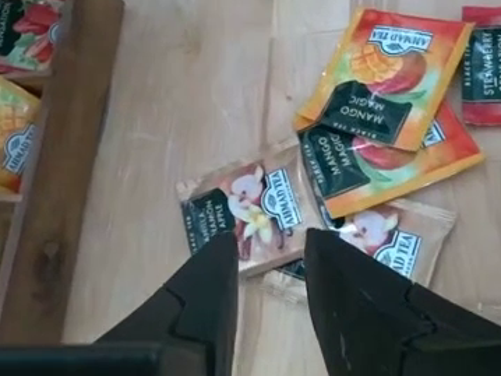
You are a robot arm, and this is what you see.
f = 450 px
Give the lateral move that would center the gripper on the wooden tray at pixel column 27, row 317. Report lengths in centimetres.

Roughly 11.7 centimetres to the left.

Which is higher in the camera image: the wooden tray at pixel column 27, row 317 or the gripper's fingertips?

In the camera image, the gripper's fingertips appear higher than the wooden tray at pixel column 27, row 317.

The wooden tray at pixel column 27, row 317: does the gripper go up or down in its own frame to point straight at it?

Shift down.

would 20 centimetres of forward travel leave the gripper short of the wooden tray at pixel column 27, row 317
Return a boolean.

False

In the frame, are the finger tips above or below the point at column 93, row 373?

The finger tips appear above the point at column 93, row 373 in the frame.

